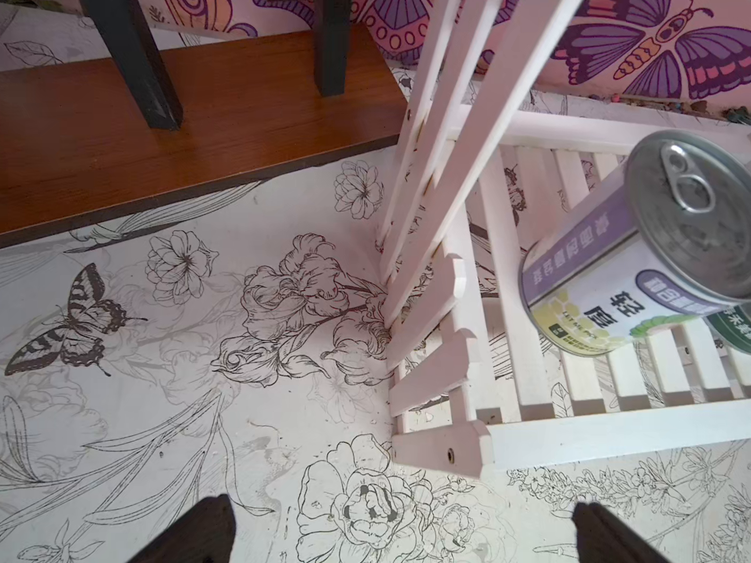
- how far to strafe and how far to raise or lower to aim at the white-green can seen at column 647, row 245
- right by 91 millimetres, up by 49 millimetres
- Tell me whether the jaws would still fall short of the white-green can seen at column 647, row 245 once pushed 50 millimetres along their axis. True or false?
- true
